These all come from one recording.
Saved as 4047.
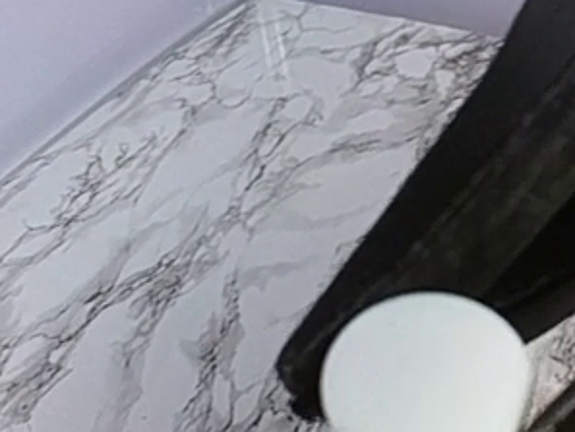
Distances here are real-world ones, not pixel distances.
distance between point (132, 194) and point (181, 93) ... 145 millimeters.
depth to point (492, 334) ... 50 millimeters.
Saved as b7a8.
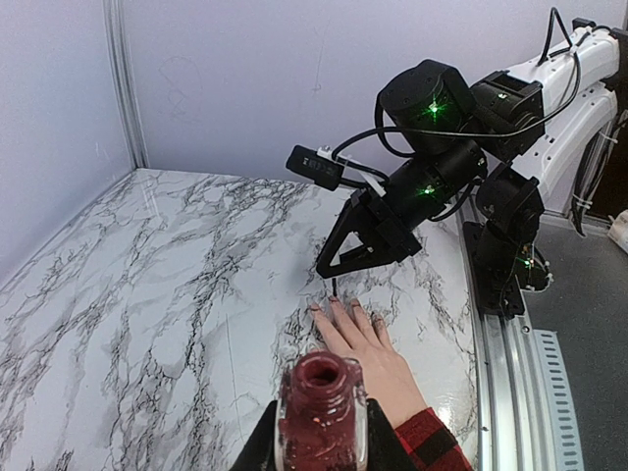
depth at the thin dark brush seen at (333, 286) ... 417 millimeters.
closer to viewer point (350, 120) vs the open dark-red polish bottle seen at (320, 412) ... The open dark-red polish bottle seen at (320, 412).
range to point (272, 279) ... 428 millimeters.
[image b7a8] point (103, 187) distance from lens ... 627 millimeters.
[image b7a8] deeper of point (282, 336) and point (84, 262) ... Point (84, 262).
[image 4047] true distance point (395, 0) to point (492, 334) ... 730 millimeters.
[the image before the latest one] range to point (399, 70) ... 594 millimeters.
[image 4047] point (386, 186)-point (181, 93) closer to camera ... Point (386, 186).
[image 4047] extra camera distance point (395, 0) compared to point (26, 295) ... 254 millimeters.
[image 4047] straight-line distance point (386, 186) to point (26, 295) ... 285 millimeters.
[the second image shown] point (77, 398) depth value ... 269 millimeters.
